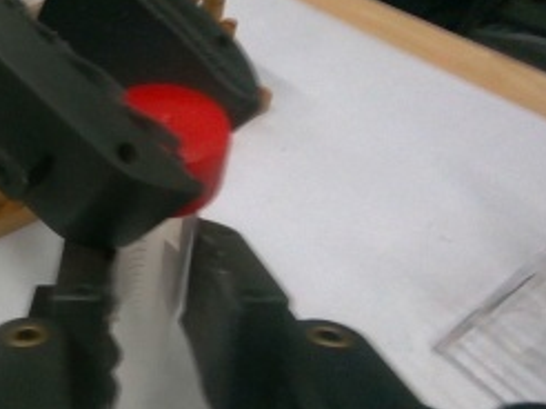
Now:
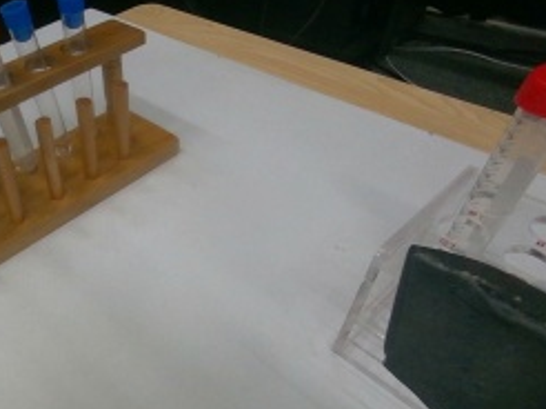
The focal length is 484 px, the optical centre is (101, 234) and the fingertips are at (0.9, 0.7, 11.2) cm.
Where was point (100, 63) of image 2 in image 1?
out of view
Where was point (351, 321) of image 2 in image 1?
[468, 326]
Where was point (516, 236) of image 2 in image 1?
out of view
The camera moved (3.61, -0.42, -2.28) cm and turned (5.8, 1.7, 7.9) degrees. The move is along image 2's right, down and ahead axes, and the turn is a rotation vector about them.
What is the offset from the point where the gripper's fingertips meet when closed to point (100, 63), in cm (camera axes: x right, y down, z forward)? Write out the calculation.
Same point in image 1: out of view, so can't triangulate
Depth by eye ≈ 31.2 cm
Right of the camera = (x - centre x) · depth / focal length = (100 - 101) · 31.2 / 484 = -0.1 cm
Down from the camera = (y - centre y) · depth / focal length = (63 - 234) · 31.2 / 484 = -11.0 cm
Offset = (right, down, depth) - fingertips = (-0.1, -11.0, 31.2) - (0.9, 0.7, 11.2) = (-1.0, -11.7, 20.0) cm
Between the fingers? no
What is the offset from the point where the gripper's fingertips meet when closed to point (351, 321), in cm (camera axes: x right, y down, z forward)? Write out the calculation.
Same point in image 1: (468, 326)
Lens distortion: small
With the camera's turn undone = (468, 326) rotated by (-5.8, -1.7, -7.9) degrees = (465, 324)
Parallax in x = 465 - 351 = 114 px
Pixels from centre = 465 - 101 = 364 px
Depth = (focal length · move right - pixels from centre · move ahead) / parallax = (484 · 3.61 - 364 · (-2.28)) / 114 = (1747.24 - (-829.92)) / 114 = 2577.16 / 114 = 22.6 cm
Right of the camera = (x - centre x) · depth / focal length = (351 - 101) · 22.6 / 484 = 11.7 cm
Down from the camera = (y - centre y) · depth / focal length = (321 - 234) · 22.6 / 484 = 4.1 cm
Offset = (right, down, depth) - fingertips = (11.7, 4.1, 22.6) - (0.9, 0.7, 11.2) = (10.8, 3.4, 11.4) cm
Between the fingers? no
